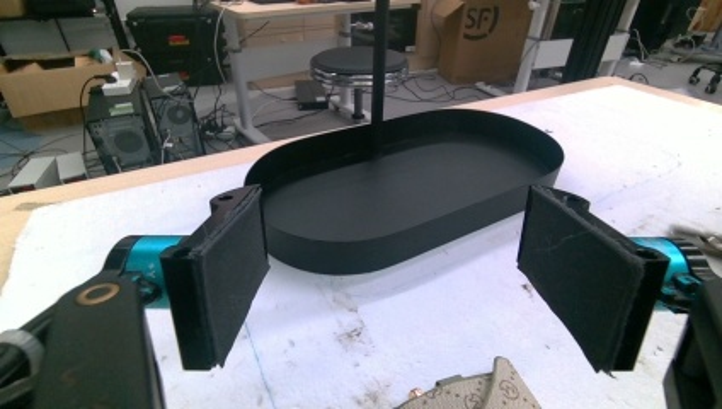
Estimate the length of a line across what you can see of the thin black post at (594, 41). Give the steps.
Actual span ≈ 10.3 cm
Endpoints: (576, 36), (605, 45)
Span in the image = √((605 − 576)² + (45 − 36)²) = 30 px
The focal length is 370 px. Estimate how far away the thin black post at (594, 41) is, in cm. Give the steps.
Distance = focal length × actual span ÷ span in the image = 370 × 10.3 ÷ 30 = 127.0 cm
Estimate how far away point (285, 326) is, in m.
0.218
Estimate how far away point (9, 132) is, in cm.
203.5
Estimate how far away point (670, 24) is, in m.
3.372
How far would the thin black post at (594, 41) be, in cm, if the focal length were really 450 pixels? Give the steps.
Distance = focal length × actual span ÷ span in the image = 450 × 10.3 ÷ 30 = 154.5 cm
